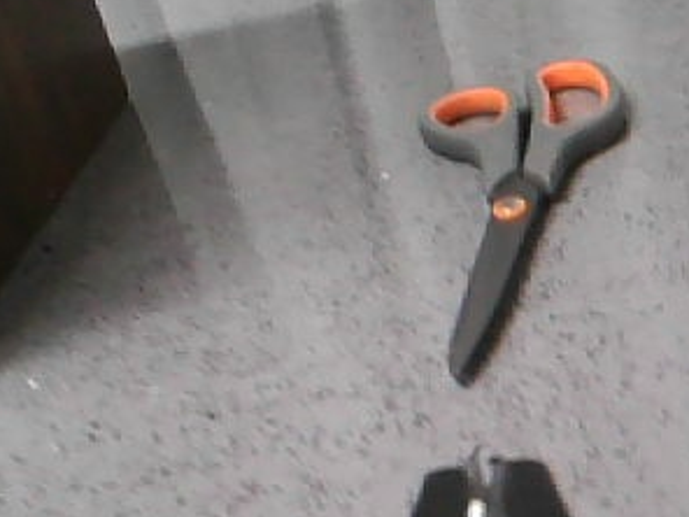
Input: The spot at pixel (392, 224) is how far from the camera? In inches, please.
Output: 15.1 inches
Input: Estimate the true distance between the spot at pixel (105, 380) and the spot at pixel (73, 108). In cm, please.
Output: 18.6 centimeters
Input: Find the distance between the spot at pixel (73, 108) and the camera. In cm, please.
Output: 49.4 centimeters
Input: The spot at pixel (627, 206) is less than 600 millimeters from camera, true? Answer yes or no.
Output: Yes
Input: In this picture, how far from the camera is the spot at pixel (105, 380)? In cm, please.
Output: 34.2 centimeters
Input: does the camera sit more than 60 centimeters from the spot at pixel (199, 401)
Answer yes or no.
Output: No
